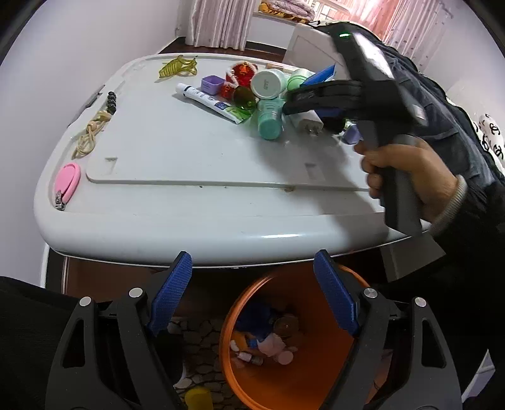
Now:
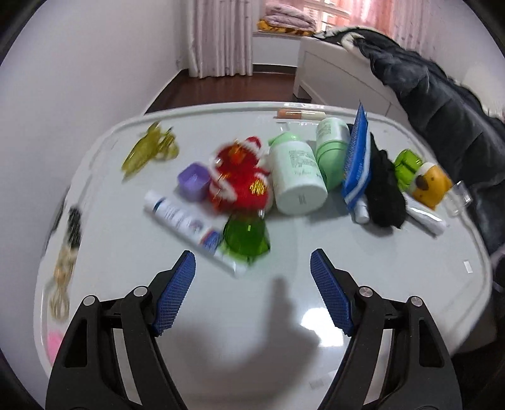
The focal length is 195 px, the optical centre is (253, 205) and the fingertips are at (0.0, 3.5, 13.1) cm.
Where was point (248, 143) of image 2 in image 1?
[251, 65]
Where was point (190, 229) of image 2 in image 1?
[208, 99]
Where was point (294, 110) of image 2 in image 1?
[278, 66]
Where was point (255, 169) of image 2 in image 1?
[252, 77]
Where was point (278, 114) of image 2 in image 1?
[267, 66]
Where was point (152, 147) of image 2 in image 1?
[179, 66]
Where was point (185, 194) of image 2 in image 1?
[204, 88]
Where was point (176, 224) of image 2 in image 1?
[200, 96]
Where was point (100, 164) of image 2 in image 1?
[130, 76]
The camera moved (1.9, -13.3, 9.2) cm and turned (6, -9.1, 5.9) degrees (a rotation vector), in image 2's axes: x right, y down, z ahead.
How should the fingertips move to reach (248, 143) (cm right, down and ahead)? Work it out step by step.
Same point in image 1: (251, 65)
Lens distortion: too large to triangulate
Depth by eye ≈ 16.8 cm
Right of the camera ≈ -0.5 cm
Down from the camera ≈ -5.5 cm
Offset = (right, down, depth) - fingertips = (-0.5, -5.5, 16.8) - (0.0, 3.5, 13.1) = (-0.5, -9.0, 3.7) cm
Would the fingertips close on that exact spot? no
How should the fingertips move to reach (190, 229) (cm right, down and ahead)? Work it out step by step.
Same point in image 1: (208, 99)
Lens distortion: too large to triangulate
Depth by eye ≈ 15.7 cm
Right of the camera ≈ -5.3 cm
Down from the camera ≈ 2.1 cm
Offset = (right, down, depth) - fingertips = (-5.3, 2.1, 15.7) - (0.0, 3.5, 13.1) = (-5.3, -1.4, 2.6) cm
Would the fingertips close on that exact spot? no
